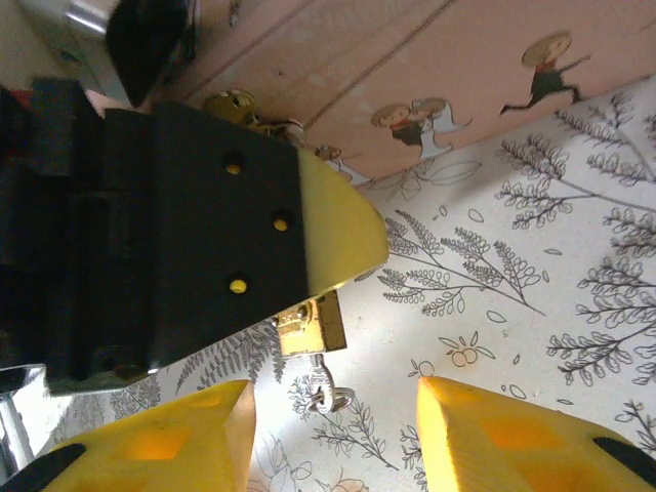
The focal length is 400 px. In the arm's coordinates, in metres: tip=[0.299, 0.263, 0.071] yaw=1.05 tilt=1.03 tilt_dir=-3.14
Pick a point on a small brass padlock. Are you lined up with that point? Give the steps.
Small brass padlock: pixel (314, 326)
Spot straight below the gripper: (445, 401)
Error right in the image: about -0.013 m
Error up in the image: about 0.019 m
Image right, in the arm's axes = (cos(yaw), sin(yaw)) = (cos(1.05), sin(1.05)) = (0.498, 0.867)
Image up, in the arm's axes = (-sin(yaw), cos(yaw)) = (-0.867, 0.498)
Move = error right * image right + error up * image up = -0.013 * (0.498, 0.867) + 0.019 * (-0.867, 0.498) = (-0.023, -0.002) m
New position = tip + move = (0.299, 0.263) + (-0.023, -0.002) = (0.276, 0.261) m
Length of the move = sqrt((-0.023)^2 + (-0.002)^2) = 0.023 m
Lined up (within 0.02 m)? 0.023 >= 0.02, so no
